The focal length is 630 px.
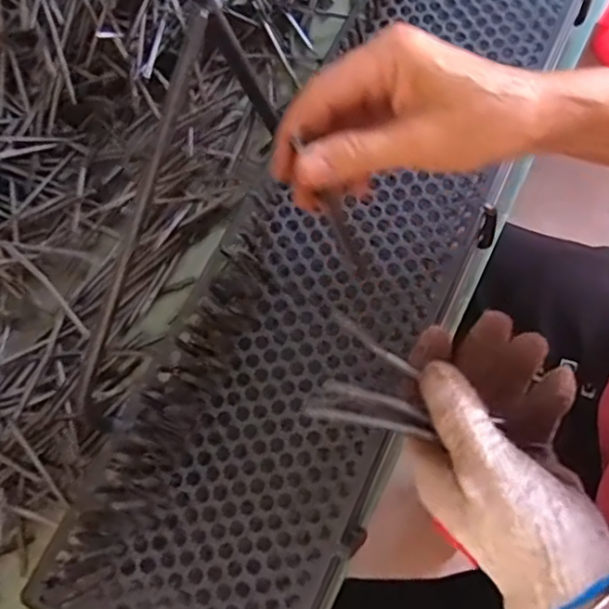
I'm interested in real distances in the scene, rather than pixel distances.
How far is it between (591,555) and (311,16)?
447 millimetres

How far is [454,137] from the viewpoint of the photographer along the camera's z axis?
26.6cm

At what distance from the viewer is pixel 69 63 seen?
0.50 metres

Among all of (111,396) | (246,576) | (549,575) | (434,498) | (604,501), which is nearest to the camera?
(549,575)

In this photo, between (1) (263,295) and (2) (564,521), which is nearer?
(2) (564,521)

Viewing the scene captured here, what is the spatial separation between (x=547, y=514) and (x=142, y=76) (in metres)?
0.40

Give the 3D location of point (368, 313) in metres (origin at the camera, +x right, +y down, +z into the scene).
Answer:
(0.039, 0.004, 0.378)

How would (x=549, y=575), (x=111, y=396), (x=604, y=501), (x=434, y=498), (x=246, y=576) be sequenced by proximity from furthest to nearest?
(x=111, y=396)
(x=604, y=501)
(x=246, y=576)
(x=434, y=498)
(x=549, y=575)

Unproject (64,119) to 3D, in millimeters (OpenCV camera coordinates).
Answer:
(-188, -149, 514)

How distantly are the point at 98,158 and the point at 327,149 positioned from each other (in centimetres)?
30.4

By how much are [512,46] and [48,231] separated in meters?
0.40

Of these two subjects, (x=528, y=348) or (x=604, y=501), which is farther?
(x=604, y=501)

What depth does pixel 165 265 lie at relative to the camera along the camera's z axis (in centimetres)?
49.4

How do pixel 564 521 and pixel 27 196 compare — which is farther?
pixel 27 196

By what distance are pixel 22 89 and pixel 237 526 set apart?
0.37 metres

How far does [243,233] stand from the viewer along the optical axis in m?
0.40

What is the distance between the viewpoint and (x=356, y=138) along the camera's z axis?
274 mm

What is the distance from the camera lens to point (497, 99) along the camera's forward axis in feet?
0.85

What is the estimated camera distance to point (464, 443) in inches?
12.05

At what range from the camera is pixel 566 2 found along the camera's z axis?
1.501 feet

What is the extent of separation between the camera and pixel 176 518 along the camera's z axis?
14.92 inches

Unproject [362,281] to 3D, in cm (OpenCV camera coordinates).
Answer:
(3.6, -1.5, 38.2)

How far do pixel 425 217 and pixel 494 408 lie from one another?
12.1cm
